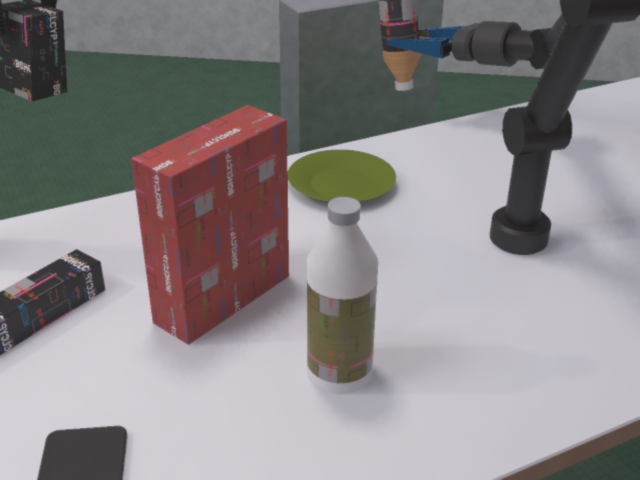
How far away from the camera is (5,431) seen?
0.805 metres

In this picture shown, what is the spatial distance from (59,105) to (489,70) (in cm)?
194.3

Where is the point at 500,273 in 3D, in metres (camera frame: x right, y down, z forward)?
(0.222, 0.041, 1.028)

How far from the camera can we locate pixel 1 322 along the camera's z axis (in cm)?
88.0

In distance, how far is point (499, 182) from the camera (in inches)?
47.91

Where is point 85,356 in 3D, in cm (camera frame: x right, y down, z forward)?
(-25.1, 12.5, 89.5)

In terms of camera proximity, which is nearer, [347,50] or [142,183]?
[142,183]

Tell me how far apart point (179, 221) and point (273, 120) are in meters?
0.159

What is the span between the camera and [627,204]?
3.831 ft

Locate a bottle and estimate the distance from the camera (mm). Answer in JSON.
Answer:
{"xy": [395, 29], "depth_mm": 1360}

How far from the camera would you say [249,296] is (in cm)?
96.8

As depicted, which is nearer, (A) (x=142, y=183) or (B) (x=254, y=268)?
(A) (x=142, y=183)

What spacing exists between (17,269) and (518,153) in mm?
622

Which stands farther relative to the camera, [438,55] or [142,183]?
[438,55]

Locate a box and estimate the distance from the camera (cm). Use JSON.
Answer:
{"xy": [214, 220], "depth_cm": 86.9}

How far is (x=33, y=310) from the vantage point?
911 millimetres

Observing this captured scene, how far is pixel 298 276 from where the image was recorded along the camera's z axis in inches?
40.13

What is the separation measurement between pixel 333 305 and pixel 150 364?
0.226 m

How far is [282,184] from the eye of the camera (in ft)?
3.082
